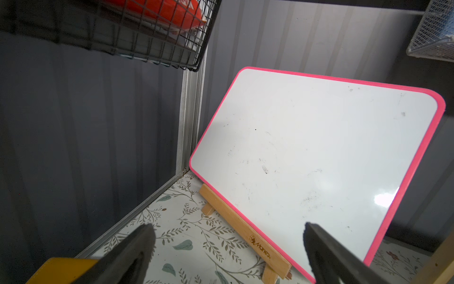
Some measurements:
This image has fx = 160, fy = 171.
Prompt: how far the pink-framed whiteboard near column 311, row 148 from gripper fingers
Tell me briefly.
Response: The fingertips are 21.5 cm from the pink-framed whiteboard.

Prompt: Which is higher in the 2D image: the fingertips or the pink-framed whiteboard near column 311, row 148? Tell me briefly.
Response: The pink-framed whiteboard near column 311, row 148 is higher in the 2D image.

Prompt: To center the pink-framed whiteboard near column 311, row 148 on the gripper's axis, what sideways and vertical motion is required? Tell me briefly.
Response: The gripper should go 13.6 cm right and 3.7 cm down.

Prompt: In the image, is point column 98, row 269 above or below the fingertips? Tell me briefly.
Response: Point column 98, row 269 appears below the fingertips in the image.

